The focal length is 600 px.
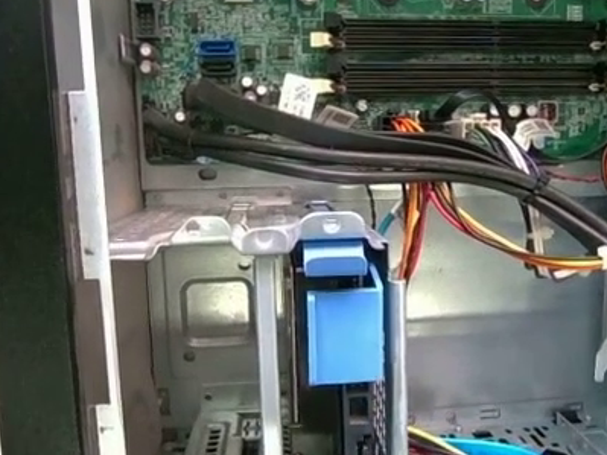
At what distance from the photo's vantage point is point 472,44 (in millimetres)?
291

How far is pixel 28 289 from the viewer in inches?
5.63

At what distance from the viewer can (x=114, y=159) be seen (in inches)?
10.12

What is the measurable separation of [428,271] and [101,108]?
0.185 meters

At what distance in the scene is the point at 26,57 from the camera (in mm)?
137

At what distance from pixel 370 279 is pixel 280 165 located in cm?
7.3

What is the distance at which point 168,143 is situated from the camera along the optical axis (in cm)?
27.7

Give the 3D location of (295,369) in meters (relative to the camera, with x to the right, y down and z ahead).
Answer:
(-0.002, 0.040, 0.170)

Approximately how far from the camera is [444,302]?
33.0 cm

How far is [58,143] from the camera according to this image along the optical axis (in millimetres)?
141

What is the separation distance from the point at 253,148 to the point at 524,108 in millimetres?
146

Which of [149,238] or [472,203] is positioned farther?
[472,203]

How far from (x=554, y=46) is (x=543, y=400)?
0.199 m

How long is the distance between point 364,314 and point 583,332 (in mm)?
228

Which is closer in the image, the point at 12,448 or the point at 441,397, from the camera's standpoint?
the point at 12,448

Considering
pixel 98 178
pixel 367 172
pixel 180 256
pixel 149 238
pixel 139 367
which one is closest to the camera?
pixel 98 178

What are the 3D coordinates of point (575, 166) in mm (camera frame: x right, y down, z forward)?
(145, -32, 309)

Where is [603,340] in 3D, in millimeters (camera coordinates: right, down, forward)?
(143, 54, 275)

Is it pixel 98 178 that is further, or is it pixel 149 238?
pixel 149 238

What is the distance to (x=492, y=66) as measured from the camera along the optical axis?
0.959 ft

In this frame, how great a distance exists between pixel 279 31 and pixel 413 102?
2.89 inches

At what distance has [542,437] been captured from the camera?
1.044 feet

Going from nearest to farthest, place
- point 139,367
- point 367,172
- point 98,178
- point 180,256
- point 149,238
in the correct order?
point 98,178
point 149,238
point 367,172
point 139,367
point 180,256
